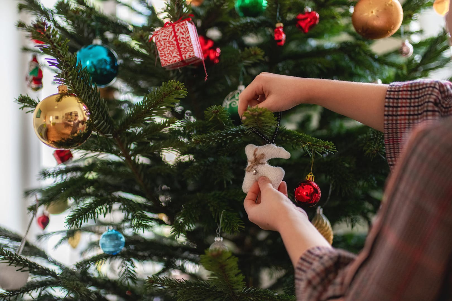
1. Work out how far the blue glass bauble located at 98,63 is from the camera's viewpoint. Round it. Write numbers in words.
Sixty-nine centimetres.
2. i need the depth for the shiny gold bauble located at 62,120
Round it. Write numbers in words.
Fifty-nine centimetres.
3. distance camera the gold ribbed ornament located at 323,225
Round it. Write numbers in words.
Sixty-eight centimetres.
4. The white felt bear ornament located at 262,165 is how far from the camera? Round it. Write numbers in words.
Fifty-seven centimetres.
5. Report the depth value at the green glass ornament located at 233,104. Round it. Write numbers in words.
Sixty-six centimetres.
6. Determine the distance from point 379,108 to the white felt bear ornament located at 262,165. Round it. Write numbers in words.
Sixteen centimetres.
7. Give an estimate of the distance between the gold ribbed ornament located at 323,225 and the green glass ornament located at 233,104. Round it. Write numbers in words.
Twenty-four centimetres.
